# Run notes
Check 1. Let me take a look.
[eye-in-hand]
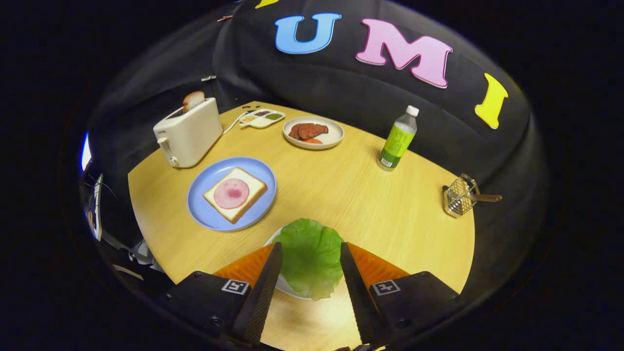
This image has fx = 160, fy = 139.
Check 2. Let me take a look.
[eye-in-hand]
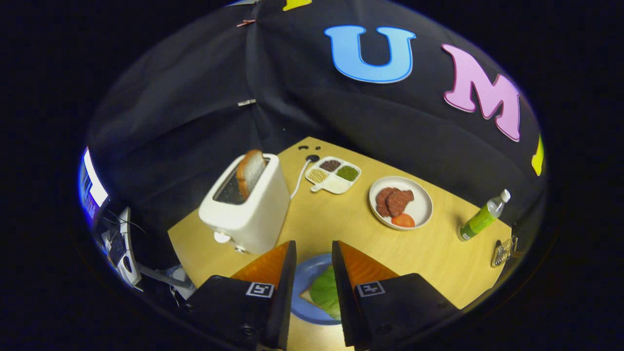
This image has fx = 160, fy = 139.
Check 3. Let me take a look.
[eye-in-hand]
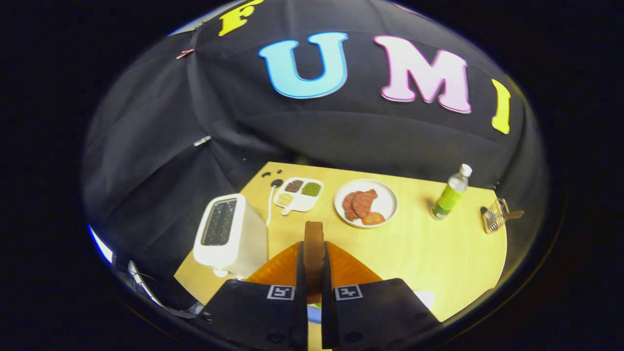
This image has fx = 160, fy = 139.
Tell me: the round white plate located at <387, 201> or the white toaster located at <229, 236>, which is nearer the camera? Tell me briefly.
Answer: The closer one is the white toaster.
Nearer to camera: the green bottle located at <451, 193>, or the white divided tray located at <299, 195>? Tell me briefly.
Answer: It looks like the green bottle is nearer.
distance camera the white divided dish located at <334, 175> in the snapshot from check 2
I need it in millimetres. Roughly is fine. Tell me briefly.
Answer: Its depth is about 516 mm.
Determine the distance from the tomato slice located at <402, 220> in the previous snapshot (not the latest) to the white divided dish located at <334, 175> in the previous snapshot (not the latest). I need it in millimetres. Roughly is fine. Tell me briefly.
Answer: 266 mm
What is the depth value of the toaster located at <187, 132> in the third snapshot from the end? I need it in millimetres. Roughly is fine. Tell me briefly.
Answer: Approximately 283 mm.
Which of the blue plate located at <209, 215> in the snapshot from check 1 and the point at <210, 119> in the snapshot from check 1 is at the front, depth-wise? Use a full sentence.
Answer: The blue plate located at <209, 215> in the snapshot from check 1 is the nearer one.
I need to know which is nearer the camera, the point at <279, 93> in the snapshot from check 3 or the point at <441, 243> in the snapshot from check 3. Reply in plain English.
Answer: The point at <441, 243> in the snapshot from check 3, I think.
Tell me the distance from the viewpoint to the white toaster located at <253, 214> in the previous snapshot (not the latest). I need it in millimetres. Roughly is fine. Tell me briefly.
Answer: That's 241 mm.
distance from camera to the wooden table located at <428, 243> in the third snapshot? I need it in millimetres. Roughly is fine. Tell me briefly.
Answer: That's 331 mm.
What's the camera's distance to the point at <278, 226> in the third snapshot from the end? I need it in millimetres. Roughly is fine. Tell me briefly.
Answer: Its depth is about 292 mm.
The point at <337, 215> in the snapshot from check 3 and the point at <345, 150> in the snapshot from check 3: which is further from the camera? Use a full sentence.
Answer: The point at <345, 150> in the snapshot from check 3 sits farther back.
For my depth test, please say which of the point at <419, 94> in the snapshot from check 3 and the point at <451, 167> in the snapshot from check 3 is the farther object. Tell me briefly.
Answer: Farther: the point at <451, 167> in the snapshot from check 3
